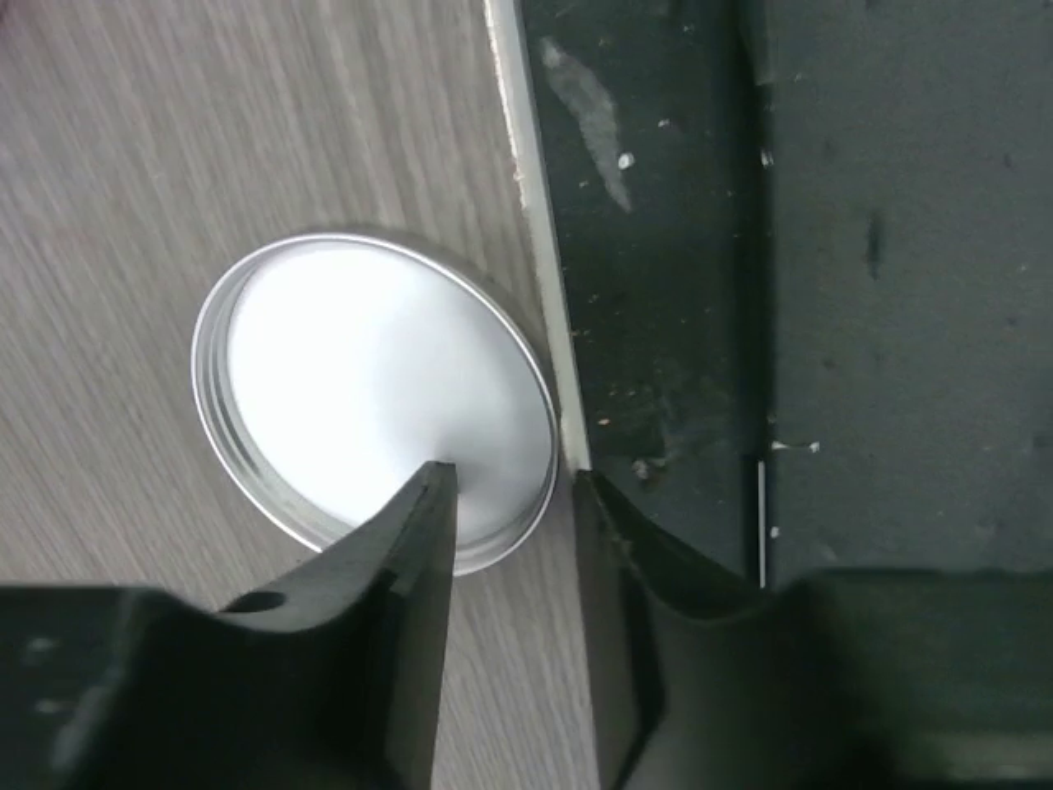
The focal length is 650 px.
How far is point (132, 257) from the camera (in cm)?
14.6
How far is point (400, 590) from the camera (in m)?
0.076
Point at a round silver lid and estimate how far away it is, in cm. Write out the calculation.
Location: (356, 362)
Edges: (194, 367), (554, 429)
Apparent size = √((554 - 194)² + (429 - 367)²) = 365 px
True size ≈ 8.8 cm
Depth = focal length · true size / apparent size = 650 · 8.8 / 365 = 15.7 cm
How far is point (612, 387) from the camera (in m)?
0.144
